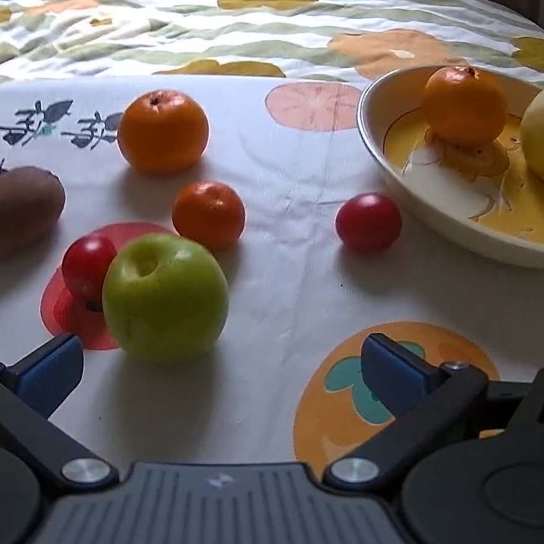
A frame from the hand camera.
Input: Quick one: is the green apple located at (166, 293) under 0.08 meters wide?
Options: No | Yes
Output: Yes
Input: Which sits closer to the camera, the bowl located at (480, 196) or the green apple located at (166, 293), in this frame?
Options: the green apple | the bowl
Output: the green apple
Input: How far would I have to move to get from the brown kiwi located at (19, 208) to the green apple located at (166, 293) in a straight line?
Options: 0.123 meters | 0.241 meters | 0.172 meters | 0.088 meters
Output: 0.123 meters
